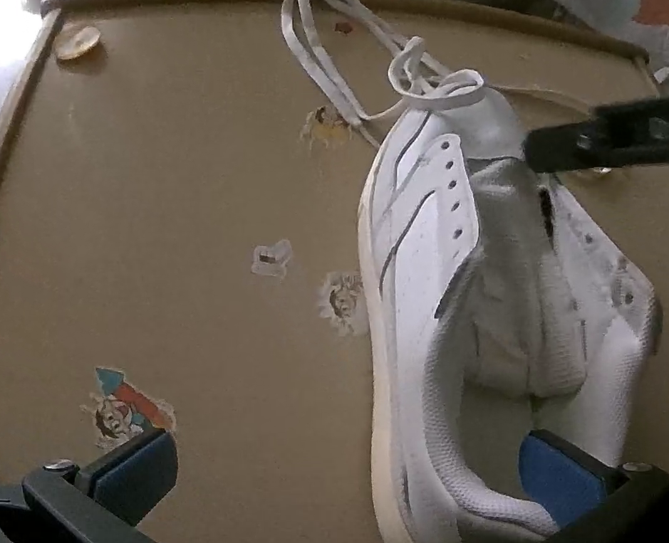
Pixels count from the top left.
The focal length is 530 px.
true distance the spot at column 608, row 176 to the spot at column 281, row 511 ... 11 in
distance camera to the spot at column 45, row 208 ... 10 in
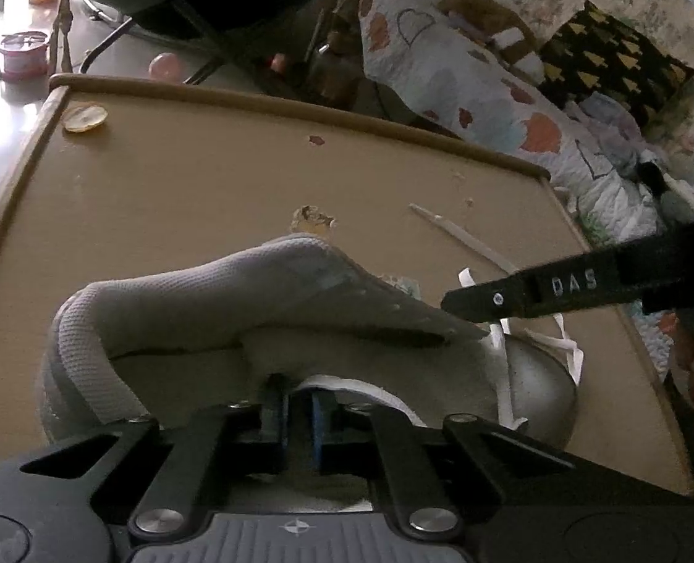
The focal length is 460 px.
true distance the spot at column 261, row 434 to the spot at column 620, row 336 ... 15 in
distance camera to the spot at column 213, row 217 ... 11 in
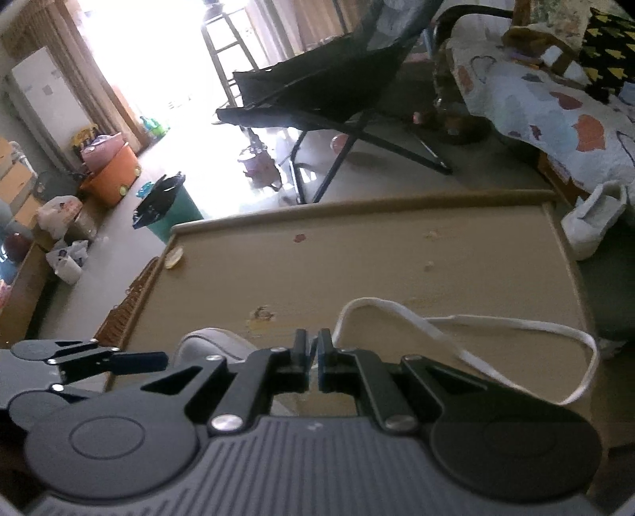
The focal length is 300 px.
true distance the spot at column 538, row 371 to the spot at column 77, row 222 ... 91 in
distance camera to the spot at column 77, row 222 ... 61 in
